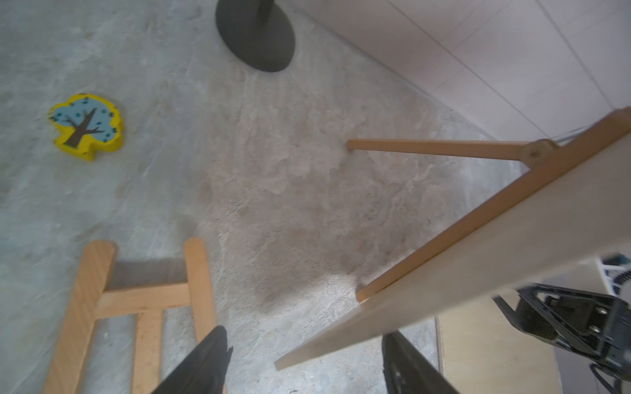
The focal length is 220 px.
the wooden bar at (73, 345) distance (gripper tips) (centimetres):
17.9
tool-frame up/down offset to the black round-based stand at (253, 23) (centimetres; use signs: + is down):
-16.2
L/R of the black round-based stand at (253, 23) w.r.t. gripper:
left
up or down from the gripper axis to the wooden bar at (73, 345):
down
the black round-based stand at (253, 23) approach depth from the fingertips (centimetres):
31.6
